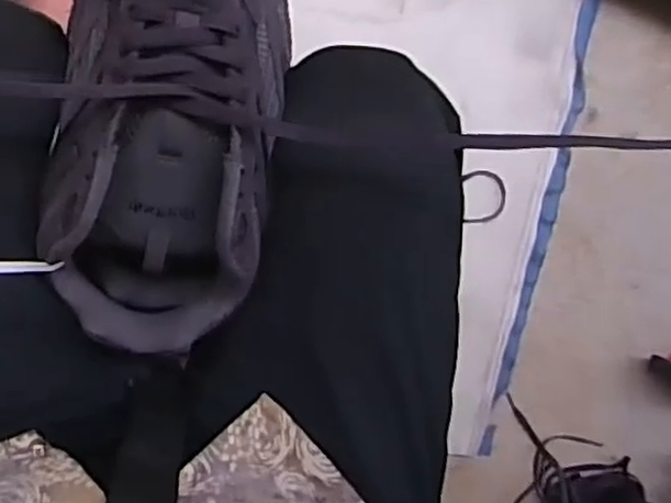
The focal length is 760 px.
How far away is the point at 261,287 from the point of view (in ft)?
1.375

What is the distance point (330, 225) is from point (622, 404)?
0.683 m

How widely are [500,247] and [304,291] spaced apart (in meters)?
0.543

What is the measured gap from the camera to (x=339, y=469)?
40.0 cm

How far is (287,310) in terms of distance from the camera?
409 millimetres

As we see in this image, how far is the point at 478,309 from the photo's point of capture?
91.1 centimetres

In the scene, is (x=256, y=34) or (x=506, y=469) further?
(x=506, y=469)

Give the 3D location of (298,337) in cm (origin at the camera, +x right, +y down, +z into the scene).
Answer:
(-2.2, 4.6, 40.4)

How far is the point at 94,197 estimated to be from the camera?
339 mm

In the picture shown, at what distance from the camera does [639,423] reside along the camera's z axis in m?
0.956

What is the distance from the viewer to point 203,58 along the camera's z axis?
35.0 cm

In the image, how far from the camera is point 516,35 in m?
0.887

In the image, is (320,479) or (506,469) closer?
(320,479)

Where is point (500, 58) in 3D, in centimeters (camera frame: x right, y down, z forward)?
(17.4, -21.2, 88.6)

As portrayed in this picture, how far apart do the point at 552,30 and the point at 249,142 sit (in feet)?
2.065

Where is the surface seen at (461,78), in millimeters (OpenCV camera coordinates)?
(132, -190, 875)

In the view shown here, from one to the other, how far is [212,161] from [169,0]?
76 mm

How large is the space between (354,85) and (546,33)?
20.65 inches

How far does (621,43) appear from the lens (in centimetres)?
92.6

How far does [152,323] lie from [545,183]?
62.1 cm
